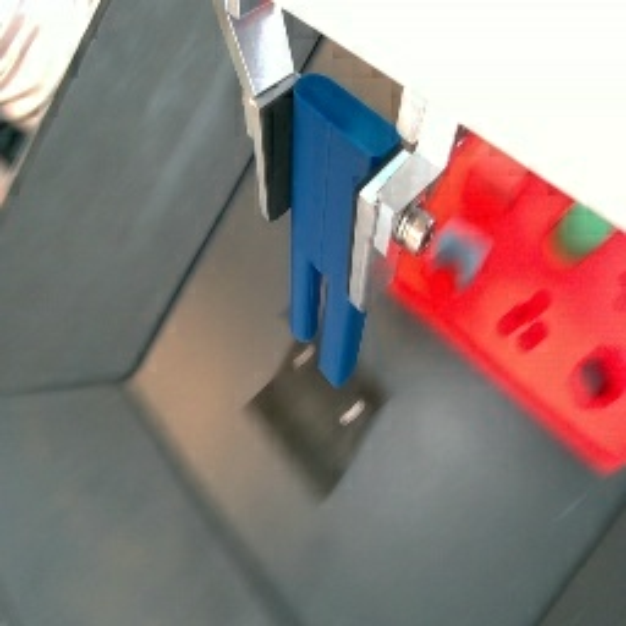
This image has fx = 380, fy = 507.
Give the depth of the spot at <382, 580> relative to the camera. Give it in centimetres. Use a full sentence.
The depth of the spot at <382, 580> is 41.1 cm.
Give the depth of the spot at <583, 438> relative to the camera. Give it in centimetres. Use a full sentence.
The depth of the spot at <583, 438> is 32.9 cm.
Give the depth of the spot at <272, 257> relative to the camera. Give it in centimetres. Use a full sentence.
The depth of the spot at <272, 257> is 49.0 cm.
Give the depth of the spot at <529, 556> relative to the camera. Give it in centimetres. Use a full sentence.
The depth of the spot at <529, 556> is 37.1 cm.
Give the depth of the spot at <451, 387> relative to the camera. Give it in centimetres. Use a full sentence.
The depth of the spot at <451, 387> is 40.8 cm.
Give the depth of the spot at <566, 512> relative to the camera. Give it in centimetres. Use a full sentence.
The depth of the spot at <566, 512> is 36.5 cm.
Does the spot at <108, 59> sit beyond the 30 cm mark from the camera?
yes
